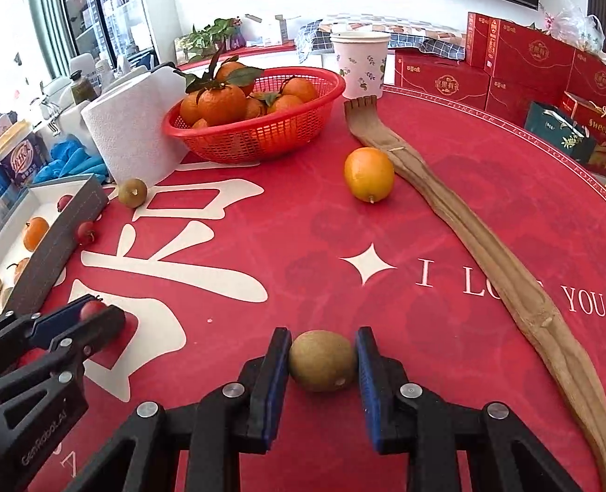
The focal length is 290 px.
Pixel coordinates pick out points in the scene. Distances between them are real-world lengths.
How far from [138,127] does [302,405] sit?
0.244 metres

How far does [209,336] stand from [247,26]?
193.5 cm

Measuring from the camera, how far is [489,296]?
0.129 meters

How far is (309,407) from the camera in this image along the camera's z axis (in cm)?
10.9

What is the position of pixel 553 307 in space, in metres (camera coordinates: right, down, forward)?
(0.134, 0.031, 0.108)

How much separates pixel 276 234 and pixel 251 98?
0.146m

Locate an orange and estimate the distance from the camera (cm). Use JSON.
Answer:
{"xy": [368, 174], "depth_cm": 16.8}

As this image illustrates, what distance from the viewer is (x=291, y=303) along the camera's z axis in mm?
145

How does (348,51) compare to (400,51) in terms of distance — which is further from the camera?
(400,51)

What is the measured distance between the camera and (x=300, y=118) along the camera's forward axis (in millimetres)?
200

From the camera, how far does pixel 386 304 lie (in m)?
0.137

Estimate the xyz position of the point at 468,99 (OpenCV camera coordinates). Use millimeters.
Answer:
(715, -669, 1005)

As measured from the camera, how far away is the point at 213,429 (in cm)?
5.8

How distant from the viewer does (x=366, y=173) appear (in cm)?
16.9

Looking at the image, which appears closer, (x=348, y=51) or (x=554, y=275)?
(x=554, y=275)

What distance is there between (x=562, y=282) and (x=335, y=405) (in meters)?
0.156

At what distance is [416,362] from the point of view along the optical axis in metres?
0.115

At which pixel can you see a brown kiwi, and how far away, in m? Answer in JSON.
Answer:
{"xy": [323, 359], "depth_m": 0.098}

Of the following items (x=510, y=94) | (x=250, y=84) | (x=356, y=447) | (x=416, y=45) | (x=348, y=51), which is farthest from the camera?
(x=416, y=45)

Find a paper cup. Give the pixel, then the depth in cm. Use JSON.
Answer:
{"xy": [360, 65], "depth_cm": 27.7}

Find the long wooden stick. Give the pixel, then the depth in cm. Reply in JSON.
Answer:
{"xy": [498, 260], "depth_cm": 13.3}
